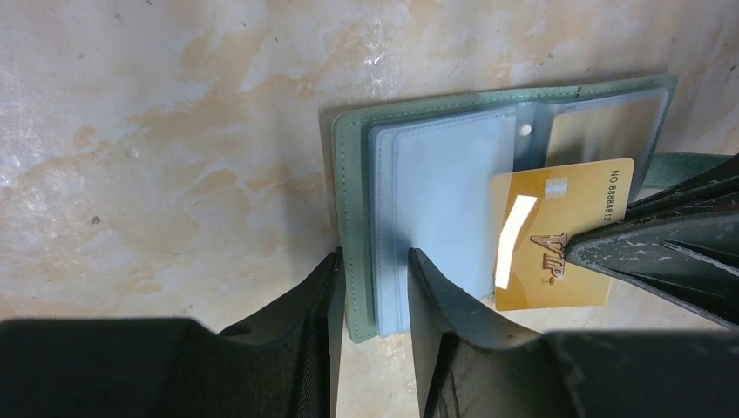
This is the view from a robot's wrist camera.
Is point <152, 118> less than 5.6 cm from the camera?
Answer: No
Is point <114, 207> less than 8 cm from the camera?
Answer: No
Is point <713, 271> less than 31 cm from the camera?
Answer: Yes
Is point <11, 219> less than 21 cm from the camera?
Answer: Yes
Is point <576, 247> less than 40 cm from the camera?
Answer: Yes
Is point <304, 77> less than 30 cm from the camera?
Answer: Yes
